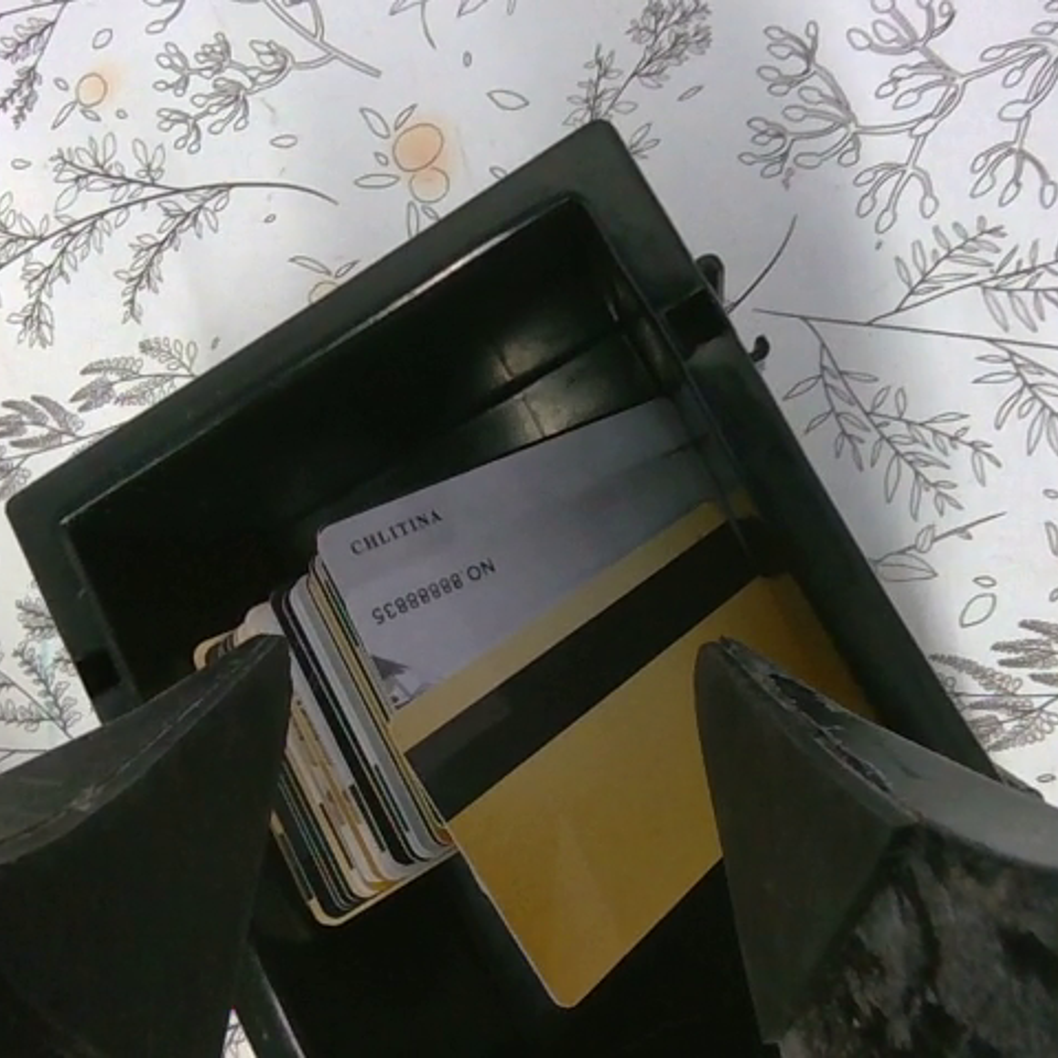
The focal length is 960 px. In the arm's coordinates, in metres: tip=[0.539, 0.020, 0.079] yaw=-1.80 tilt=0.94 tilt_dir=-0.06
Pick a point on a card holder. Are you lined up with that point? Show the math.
Card holder: at (536, 320)
Where the gripper would land if lowered vertically: (506, 652)
Offset right in the image: about 0.004 m
Offset up in the image: about 0.059 m
Image right, in the arm's axes = (cos(yaw), sin(yaw)) = (cos(-1.80), sin(-1.80)) = (-0.227, -0.974)
Image up, in the arm's axes = (-sin(yaw), cos(yaw)) = (0.974, -0.227)
Move = offset right * image right + offset up * image up = 0.004 * (-0.227, -0.974) + 0.059 * (0.974, -0.227) = (0.057, -0.017) m
New position = tip + move = (0.539, 0.020) + (0.057, -0.017) = (0.596, 0.003) m
Distance to move = sqrt(0.057^2 + (-0.017)^2) = 0.059 m
Lined up (within 0.02 m)? 0.059 >= 0.02, so no
